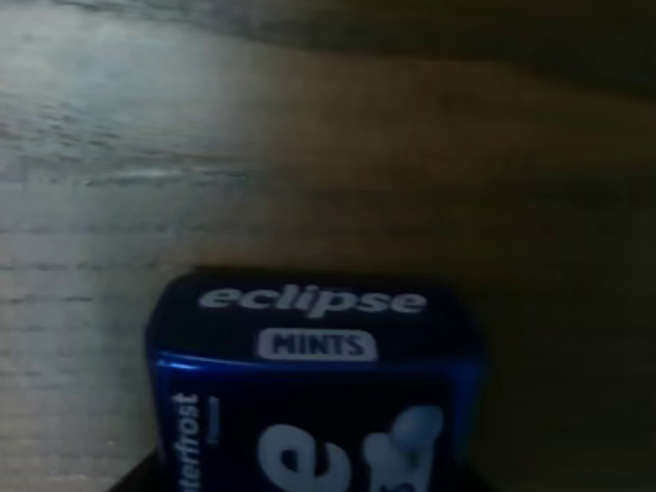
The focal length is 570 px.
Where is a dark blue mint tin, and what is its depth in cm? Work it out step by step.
Location: (318, 367)
Endpoints: (159, 423), (468, 423)
Apparent size = 468 − 159 = 309 px
True size ≈ 3.5 cm
Distance = focal length × true size / apparent size = 570 × 3.5 / 309 = 6.5 cm
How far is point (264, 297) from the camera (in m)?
0.072
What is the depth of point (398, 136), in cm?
7.3
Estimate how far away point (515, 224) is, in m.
0.078
